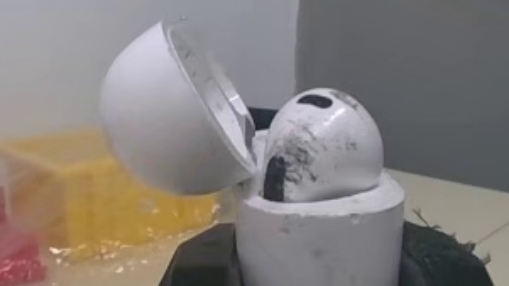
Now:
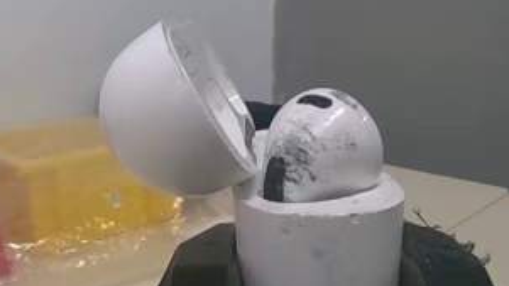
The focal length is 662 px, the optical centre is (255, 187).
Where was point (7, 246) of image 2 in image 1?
[46, 251]
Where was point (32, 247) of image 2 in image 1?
[72, 253]
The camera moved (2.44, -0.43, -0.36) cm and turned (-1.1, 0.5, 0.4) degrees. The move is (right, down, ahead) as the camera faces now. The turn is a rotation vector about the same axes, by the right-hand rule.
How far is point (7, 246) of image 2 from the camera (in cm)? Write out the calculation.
Match in image 1: (46, 251)
Lens distortion: small
With the camera's turn undone = (46, 251) rotated by (1.1, -0.5, -0.4) degrees = (40, 240)
Parallax in x = 40 − 7 = 33 px
Pixels from centre = 40 − 255 = -215 px
Depth = (focal length × move right − pixels from centre × move ahead) / parallax = (662 × 2.44 − (-215) × (-0.36)) / 33 = (1615.28 − 77.4) / 33 = 1537.88 / 33 = 46.6 cm
